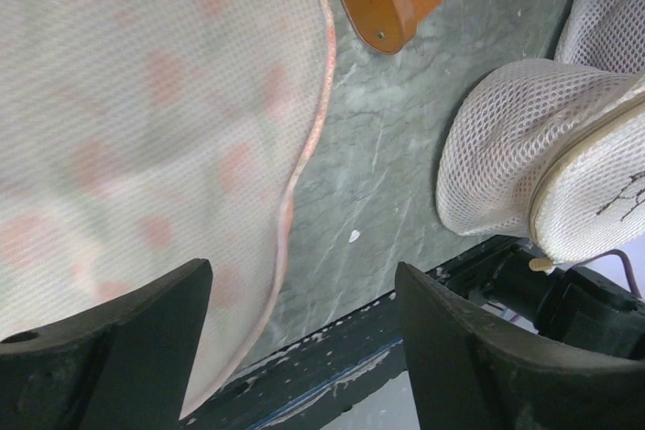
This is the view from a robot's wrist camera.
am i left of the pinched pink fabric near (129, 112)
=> no
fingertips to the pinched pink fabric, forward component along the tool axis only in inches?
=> The approach-axis offset between the TCP and the pinched pink fabric is 2.9 inches.
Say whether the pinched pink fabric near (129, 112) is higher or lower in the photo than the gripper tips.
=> In the photo, the pinched pink fabric near (129, 112) appears higher than the gripper tips.
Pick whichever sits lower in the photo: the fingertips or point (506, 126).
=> The fingertips are lower in the photo.
